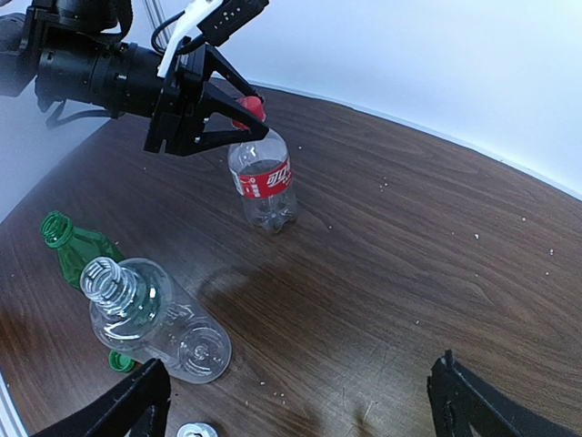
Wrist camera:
Input: For alignment with the short bottle located at [77, 246], would you move the gripper left or right?
Output: left
Input: How much distance separates the camera from the cap located at [120, 363]? (Unit: centimeters)
Output: 27.5 cm
Input: In the left-right direction, how far is the cap located at [120, 363] from the fingers? (Unit: centimeters)
Output: 19.4 cm to the left
Input: Along the approach vector, what's the offset from the TCP to the short bottle located at [77, 246]? (Unit: centimeters)
Output: 13.1 cm
